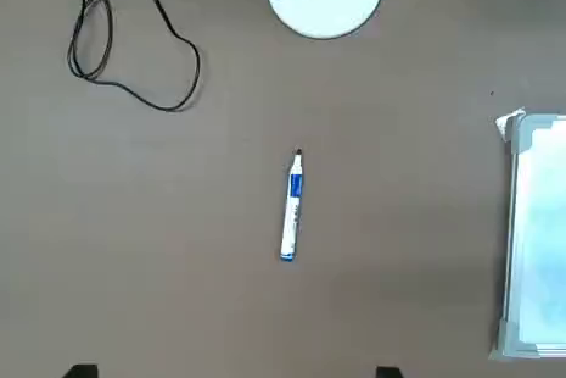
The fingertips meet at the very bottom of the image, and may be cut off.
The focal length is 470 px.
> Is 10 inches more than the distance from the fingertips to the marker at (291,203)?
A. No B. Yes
A
